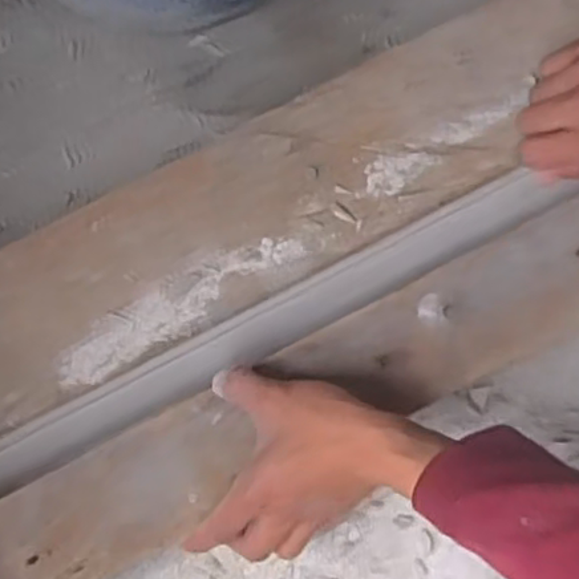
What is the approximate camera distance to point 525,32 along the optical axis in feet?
1.777

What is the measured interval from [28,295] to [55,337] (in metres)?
0.034

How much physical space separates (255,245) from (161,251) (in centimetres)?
6.3

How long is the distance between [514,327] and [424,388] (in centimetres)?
7.0

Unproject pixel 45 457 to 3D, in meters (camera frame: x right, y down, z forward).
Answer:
(-0.155, 0.104, 0.533)

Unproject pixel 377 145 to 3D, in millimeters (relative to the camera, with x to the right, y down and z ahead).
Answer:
(61, -101, 544)

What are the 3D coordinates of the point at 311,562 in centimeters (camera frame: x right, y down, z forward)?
(1.5, 18.2, 56.8)

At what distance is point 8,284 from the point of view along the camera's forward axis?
1.776 ft

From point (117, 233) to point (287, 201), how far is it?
0.116 meters

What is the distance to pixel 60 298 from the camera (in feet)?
1.772

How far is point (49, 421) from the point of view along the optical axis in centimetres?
53.2

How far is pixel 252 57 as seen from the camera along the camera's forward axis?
24.10 inches

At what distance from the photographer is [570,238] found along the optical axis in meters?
0.528

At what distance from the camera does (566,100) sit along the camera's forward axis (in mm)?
486

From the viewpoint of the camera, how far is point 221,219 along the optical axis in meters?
0.542

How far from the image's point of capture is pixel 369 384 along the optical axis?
0.528 m

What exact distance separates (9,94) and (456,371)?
0.392m

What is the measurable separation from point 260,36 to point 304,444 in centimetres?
32.3
